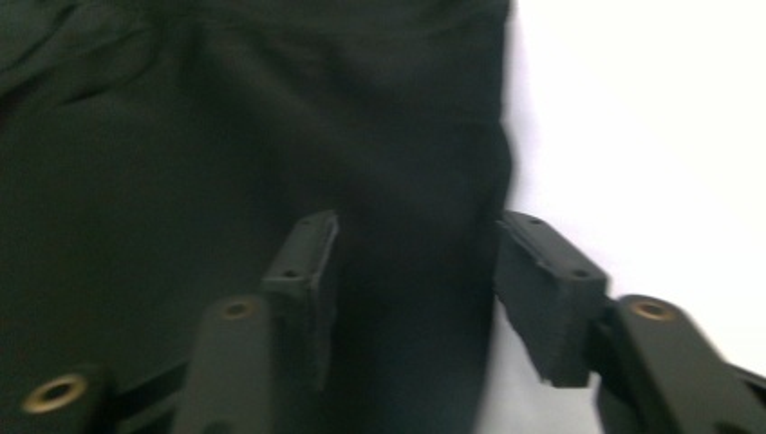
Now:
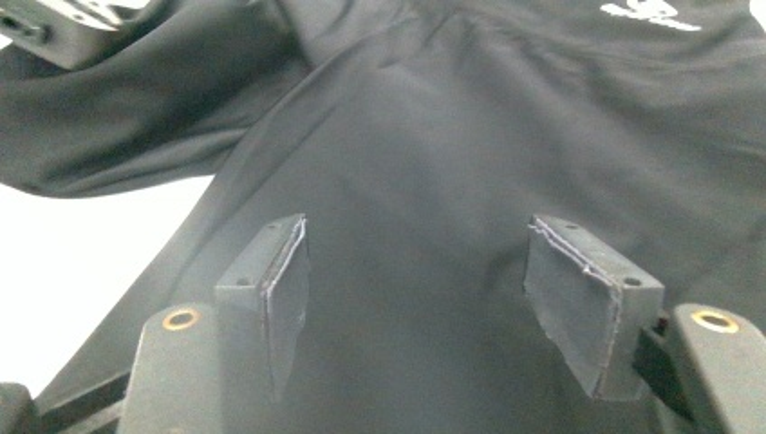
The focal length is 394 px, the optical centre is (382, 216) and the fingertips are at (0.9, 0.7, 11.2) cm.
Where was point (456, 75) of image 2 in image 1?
[181, 89]
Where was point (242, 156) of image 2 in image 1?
out of view
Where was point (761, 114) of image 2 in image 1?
[478, 77]
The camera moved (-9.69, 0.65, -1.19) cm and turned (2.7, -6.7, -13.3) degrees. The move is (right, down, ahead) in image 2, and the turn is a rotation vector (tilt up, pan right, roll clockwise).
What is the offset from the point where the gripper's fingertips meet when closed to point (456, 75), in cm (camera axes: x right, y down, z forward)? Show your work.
Same point in image 1: (181, 89)
Lens distortion: small
Corrected for the turn = (181, 89) rotated by (-2.7, 6.7, 13.3) degrees = (268, 79)
Parallax in x = 268 - 456 = -188 px
Pixels from centre = 268 - 382 = -114 px
Depth = (focal length * move right - pixels from centre * move ahead) / parallax = (394 * (-9.69) - (-114) * (-1.19)) / (-188) = (-3817.86 - 135.66) / (-188) = -3953.52 / (-188) = 21.0 cm
Right of the camera = (x - centre x) * depth / focal length = (456 - 382) * 21.0 / 394 = 3.9 cm
Down from the camera = (y - centre y) * depth / focal length = (75 - 216) * 21.0 / 394 = -7.5 cm
Offset = (right, down, depth) - fingertips = (3.9, -7.5, 21.0) - (0.9, 0.7, 11.2) = (3.0, -8.2, 9.8) cm
Would closing now pinch that exact spot? no
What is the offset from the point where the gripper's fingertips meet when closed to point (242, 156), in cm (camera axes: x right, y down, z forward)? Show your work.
Same point in image 1: out of view, so can't triangulate
Estimated depth: about 18.4 cm
Right of the camera = (x - centre x) * depth / focal length = (242 - 382) * 18.4 / 394 = -6.5 cm
Down from the camera = (y - centre y) * depth / focal length = (156 - 216) * 18.4 / 394 = -2.8 cm
Offset = (right, down, depth) - fingertips = (-6.5, -2.8, 18.4) - (0.9, 0.7, 11.2) = (-7.4, -3.5, 7.2) cm
Would closing now pinch that exact spot? no
